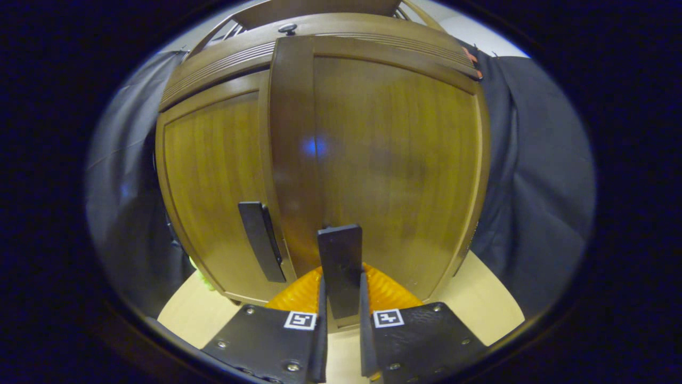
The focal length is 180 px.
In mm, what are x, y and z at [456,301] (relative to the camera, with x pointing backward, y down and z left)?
(-285, 309, -296)

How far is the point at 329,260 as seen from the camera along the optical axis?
116mm

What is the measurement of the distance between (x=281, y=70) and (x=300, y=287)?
189mm

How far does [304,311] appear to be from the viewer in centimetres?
7.4

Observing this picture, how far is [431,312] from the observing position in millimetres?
57

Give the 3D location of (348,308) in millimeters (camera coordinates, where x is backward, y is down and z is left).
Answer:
(-127, 118, -7)

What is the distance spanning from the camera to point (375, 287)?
0.326ft

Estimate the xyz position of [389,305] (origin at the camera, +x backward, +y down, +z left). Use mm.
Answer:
(-76, 71, -27)

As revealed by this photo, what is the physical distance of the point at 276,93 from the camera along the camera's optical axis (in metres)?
0.11

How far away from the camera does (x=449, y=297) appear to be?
30.7 cm

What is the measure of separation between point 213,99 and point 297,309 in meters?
0.20

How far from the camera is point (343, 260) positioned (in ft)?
0.38

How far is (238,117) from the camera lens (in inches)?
4.49

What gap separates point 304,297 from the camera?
87 mm
